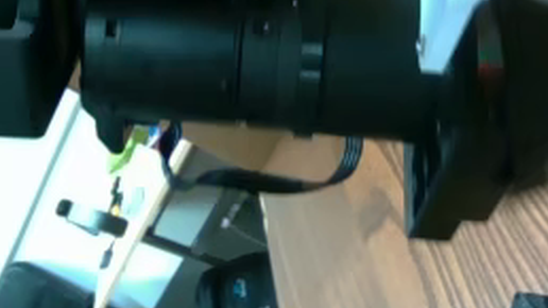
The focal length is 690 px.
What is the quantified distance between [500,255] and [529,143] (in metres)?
0.279

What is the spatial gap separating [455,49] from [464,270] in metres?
0.312

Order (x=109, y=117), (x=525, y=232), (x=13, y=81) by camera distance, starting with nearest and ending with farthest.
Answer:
(x=13, y=81) < (x=109, y=117) < (x=525, y=232)

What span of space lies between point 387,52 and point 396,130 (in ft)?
0.083

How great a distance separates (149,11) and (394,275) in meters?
0.397

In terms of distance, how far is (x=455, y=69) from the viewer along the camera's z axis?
0.186 m

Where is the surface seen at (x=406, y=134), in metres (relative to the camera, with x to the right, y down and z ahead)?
(0.038, -0.006, 0.207)

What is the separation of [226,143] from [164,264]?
78.45 inches

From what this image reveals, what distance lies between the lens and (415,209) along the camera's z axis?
0.214 m

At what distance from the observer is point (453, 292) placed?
0.472 m

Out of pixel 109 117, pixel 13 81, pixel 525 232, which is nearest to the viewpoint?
pixel 13 81

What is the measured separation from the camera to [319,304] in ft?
2.105

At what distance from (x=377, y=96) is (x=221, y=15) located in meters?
0.049

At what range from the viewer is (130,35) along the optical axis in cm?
19.4

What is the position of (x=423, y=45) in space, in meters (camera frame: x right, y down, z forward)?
(0.040, -0.030, 0.189)

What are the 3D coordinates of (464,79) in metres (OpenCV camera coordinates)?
(0.049, -0.020, 0.182)

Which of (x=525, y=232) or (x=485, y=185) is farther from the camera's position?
(x=525, y=232)

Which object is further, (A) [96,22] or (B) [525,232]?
(B) [525,232]

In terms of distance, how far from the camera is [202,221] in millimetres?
2670

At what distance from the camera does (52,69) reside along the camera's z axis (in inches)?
7.84

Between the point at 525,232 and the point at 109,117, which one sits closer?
the point at 109,117

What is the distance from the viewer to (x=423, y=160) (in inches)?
8.21

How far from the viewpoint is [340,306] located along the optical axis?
603mm
